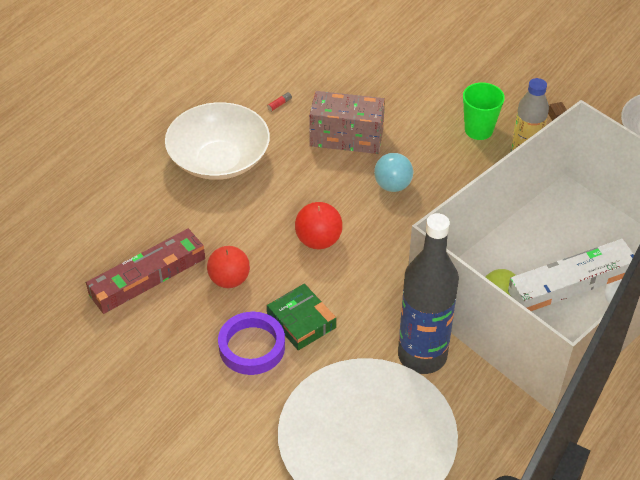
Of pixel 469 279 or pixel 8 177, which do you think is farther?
pixel 8 177

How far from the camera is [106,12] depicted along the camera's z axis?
2.28 metres

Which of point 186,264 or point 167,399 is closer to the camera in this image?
point 167,399

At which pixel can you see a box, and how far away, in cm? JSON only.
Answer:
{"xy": [145, 270], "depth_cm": 179.7}

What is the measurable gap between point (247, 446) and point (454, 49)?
0.95 meters

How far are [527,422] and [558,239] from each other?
36.2 centimetres

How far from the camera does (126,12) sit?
2279 millimetres

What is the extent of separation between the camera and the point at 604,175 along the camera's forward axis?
1.91 meters

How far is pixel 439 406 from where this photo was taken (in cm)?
165.6

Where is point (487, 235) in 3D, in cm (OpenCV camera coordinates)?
(27.8, -0.7, 188.8)

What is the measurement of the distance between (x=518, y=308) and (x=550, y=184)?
1.438ft

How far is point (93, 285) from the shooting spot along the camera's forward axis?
5.830 ft

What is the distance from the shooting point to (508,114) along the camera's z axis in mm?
2084

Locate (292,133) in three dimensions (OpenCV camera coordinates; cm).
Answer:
(-5.0, -19.2, 205.1)

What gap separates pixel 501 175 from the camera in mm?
1793

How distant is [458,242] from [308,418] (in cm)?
38.9

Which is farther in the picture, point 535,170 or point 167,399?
point 535,170

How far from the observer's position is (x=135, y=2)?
2.30 m
